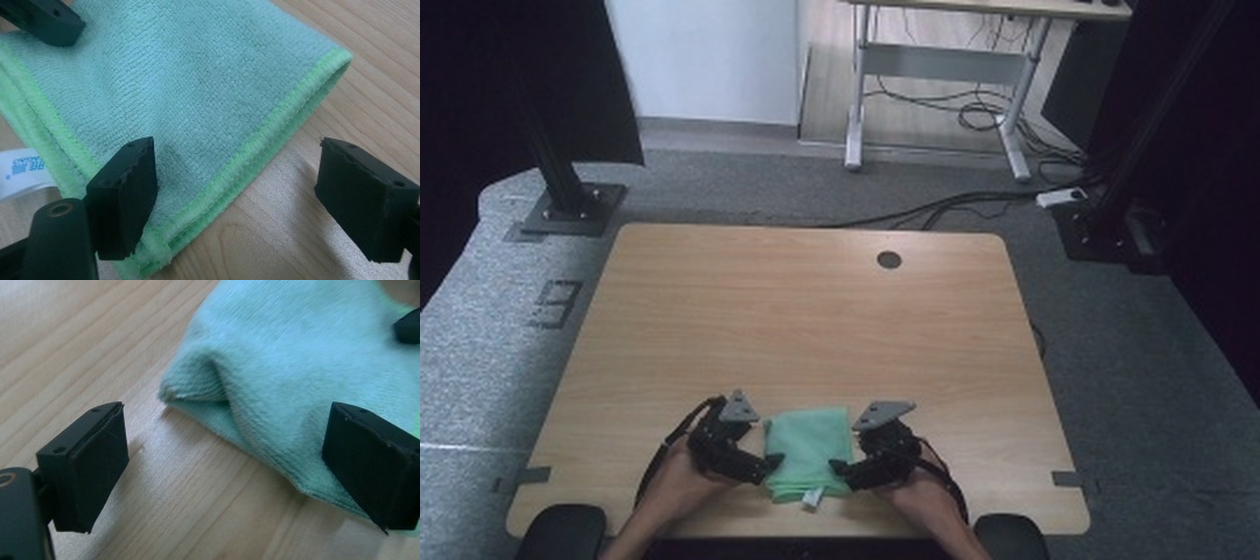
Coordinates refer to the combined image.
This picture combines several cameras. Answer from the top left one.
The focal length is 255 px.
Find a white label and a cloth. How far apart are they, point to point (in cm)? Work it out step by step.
White label: pixel (21, 171), depth ≈ 10.1 cm
Cloth: pixel (173, 74), depth ≈ 9.8 cm
Gap in the image plane ≈ 7.2 cm
Depth gap = 10.1 - 9.8 = 0.3 cm
Straight-line distance = sqrt(gap in the image plane^2 + depth gap^2) = sqrt(7.2^2 + 0.3^2) = 7.2 cm
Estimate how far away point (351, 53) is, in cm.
13.6
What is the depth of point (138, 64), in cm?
10.0
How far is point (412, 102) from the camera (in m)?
0.123
